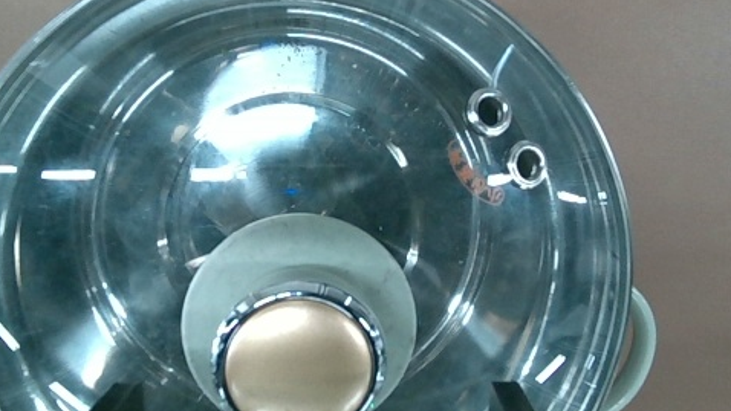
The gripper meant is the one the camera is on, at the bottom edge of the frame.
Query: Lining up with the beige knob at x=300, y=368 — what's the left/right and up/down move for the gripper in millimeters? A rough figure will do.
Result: left by 4mm, up by 13mm
